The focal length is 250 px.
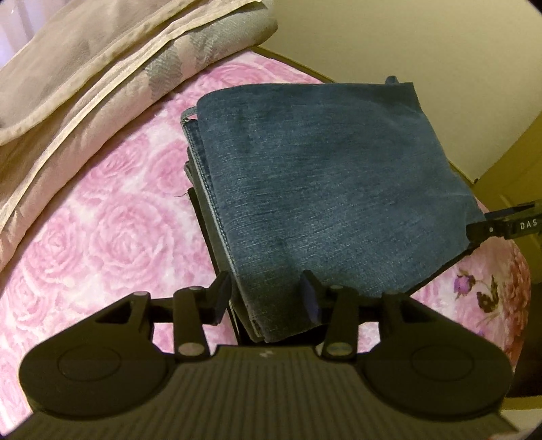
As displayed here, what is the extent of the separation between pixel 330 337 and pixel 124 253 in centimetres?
27.6

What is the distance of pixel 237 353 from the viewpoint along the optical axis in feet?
0.206

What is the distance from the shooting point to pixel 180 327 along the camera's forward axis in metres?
0.072

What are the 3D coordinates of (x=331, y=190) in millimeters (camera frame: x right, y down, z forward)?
(48, -25, 190)

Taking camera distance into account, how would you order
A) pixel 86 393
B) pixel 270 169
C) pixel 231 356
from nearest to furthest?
pixel 86 393 → pixel 231 356 → pixel 270 169

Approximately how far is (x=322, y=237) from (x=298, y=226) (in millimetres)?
19

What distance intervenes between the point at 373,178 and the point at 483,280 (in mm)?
288

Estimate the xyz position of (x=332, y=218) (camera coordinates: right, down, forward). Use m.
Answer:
(0.046, -0.003, 0.182)

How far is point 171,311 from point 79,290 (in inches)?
10.02

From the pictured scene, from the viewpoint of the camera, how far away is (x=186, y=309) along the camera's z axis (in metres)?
0.083

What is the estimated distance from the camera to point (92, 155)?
311 mm

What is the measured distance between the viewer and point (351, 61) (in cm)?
105.2

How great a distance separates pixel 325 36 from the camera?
100.5 centimetres

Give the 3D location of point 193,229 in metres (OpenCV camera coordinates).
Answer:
(-0.089, 0.008, 0.289)

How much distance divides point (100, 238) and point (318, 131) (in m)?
0.283

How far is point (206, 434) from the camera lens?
3.5 centimetres

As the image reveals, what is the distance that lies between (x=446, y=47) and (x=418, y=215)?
1.071 metres

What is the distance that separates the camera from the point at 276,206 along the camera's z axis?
6.86 inches

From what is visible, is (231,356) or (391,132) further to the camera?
(391,132)

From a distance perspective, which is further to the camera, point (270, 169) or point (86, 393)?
point (270, 169)

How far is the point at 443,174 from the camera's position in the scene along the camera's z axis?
24.7cm

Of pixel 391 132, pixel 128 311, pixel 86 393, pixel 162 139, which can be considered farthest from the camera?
pixel 162 139

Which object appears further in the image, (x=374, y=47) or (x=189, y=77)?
(x=374, y=47)
